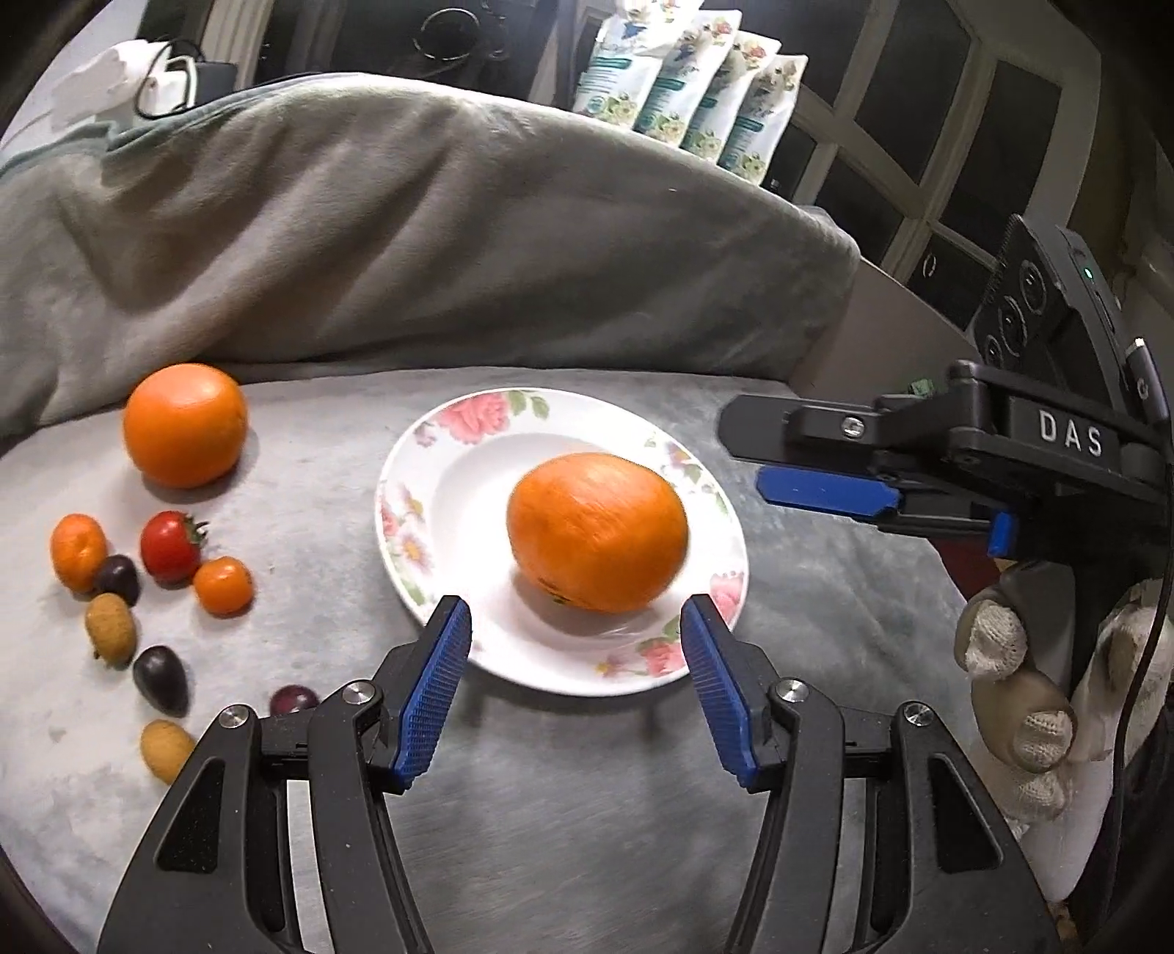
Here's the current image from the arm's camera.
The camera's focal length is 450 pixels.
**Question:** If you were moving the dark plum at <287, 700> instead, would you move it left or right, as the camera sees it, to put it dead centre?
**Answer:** right

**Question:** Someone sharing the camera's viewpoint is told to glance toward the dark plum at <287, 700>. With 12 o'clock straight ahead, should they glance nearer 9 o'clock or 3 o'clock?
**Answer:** 9 o'clock

